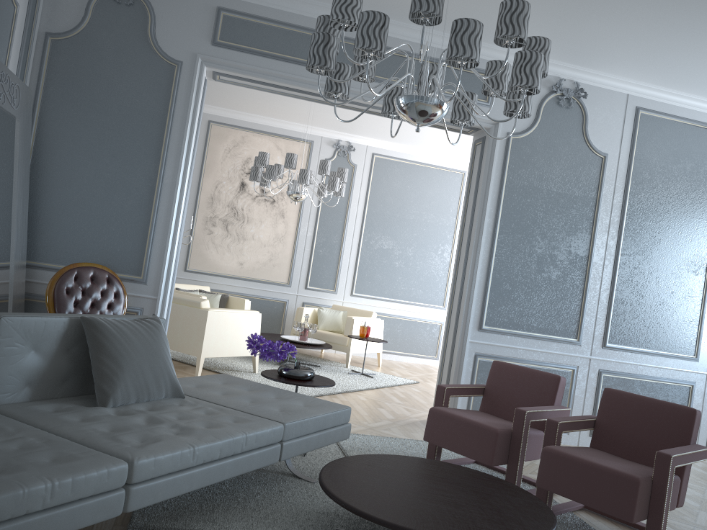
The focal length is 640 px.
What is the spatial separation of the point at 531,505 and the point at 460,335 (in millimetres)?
2175

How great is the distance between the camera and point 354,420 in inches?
175

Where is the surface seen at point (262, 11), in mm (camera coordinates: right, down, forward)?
(-598, -1672, 4190)

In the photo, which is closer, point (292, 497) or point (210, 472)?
point (210, 472)

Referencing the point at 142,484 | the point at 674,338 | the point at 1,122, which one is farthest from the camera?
the point at 674,338

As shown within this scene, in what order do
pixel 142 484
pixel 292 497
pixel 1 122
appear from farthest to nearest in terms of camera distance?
pixel 1 122
pixel 292 497
pixel 142 484

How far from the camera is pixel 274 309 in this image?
7875 mm

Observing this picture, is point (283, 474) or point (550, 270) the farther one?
point (550, 270)

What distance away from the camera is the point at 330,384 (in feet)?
11.3

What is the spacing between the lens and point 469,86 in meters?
4.51

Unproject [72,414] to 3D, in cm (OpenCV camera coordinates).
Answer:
(-96, 51, 220)

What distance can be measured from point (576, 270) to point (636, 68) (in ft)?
4.88

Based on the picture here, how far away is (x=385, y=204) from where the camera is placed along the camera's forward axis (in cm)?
816

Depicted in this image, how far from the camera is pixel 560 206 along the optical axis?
15.4 ft

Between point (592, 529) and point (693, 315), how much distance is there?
2670 millimetres

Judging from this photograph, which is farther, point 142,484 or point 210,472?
point 210,472

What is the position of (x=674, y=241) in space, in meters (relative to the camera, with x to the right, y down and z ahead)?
(2.47, -0.18, 4.89)

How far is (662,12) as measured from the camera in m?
3.62

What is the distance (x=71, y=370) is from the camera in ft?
8.05

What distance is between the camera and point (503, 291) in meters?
4.59

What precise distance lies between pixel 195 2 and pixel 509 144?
234cm

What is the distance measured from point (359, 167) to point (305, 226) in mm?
1022

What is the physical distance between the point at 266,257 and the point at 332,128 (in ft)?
5.83
